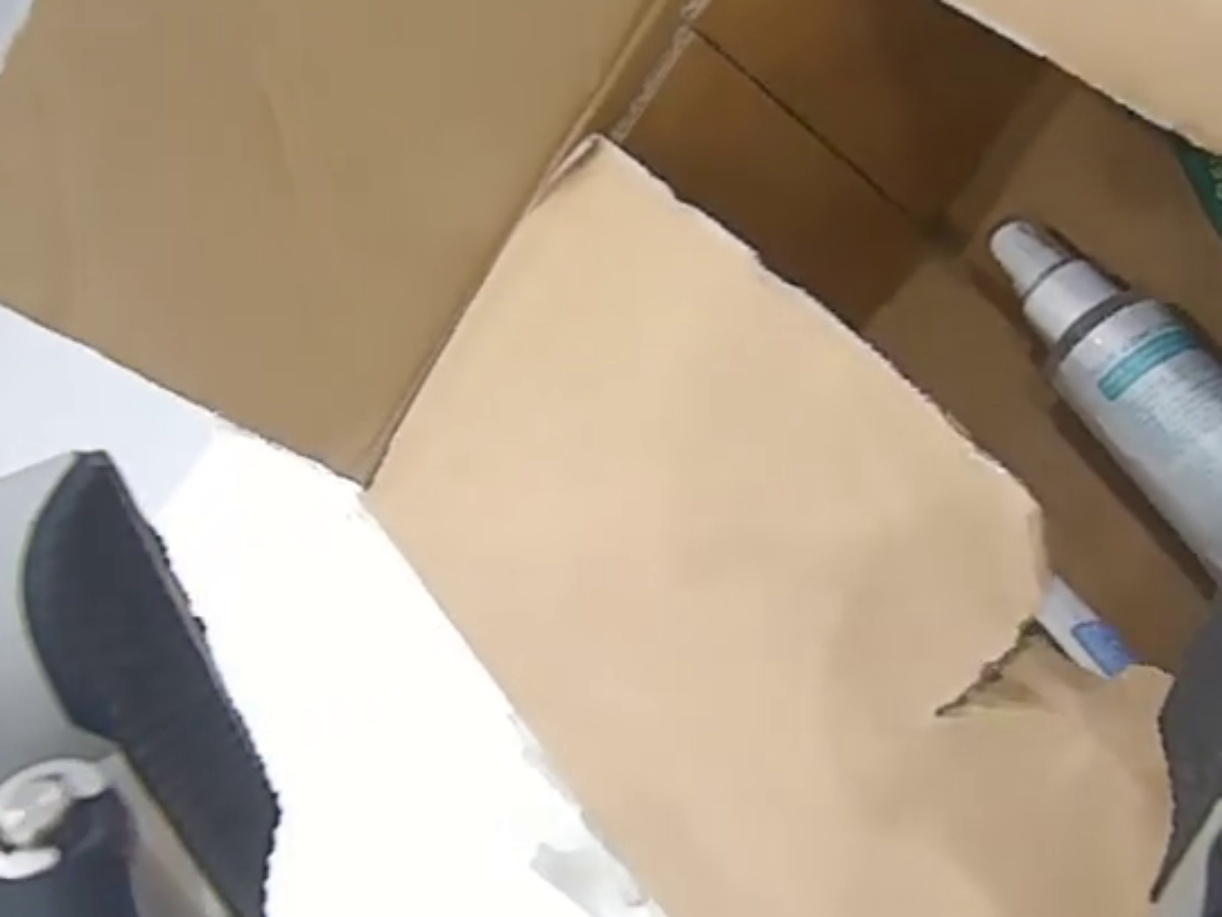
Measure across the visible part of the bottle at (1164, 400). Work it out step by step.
Actual span ≈ 4.0 cm
Edge pixels: (1109, 452), (1214, 353)
Span in pixels = √((1214 - 1109)² + (452 - 353)²) = 144 px
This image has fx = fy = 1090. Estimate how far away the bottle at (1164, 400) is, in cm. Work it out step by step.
Depth = focal length × actual span / span in pixels = 1090 × 4.0 / 144 = 30.3 cm
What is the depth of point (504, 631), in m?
0.262
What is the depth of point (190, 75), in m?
0.267
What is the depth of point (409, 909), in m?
0.489
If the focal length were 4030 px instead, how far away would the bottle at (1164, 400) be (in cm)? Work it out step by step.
Depth = focal length × actual span / span in pixels = 4030 × 4.0 / 144 = 111.9 cm
